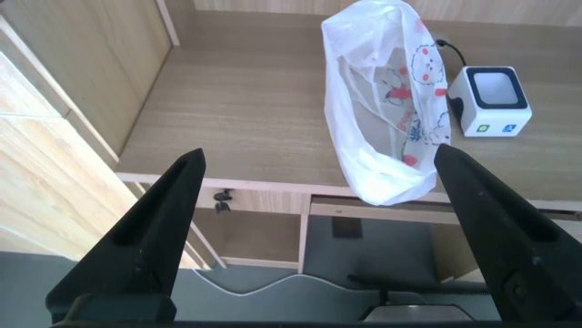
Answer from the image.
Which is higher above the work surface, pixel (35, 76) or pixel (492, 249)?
pixel (492, 249)
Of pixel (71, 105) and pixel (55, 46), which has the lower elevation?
pixel (71, 105)
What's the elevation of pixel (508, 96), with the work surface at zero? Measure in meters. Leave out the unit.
0.059
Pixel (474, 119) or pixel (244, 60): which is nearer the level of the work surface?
pixel (244, 60)
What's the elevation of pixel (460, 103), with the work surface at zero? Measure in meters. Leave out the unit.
0.028
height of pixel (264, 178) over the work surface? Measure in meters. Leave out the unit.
0.000
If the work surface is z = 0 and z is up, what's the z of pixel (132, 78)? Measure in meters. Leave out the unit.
0.051
